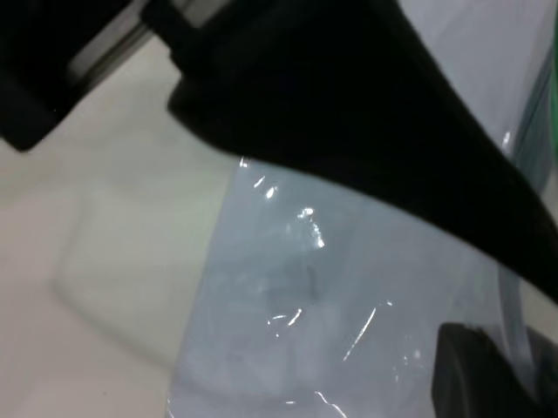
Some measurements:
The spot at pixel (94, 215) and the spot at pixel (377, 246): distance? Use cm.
16.0
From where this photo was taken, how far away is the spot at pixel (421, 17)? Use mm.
290
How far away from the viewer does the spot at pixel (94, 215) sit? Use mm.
297
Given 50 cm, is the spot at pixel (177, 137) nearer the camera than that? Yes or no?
yes
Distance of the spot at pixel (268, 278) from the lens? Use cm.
23.9
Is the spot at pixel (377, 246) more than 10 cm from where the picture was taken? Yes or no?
yes
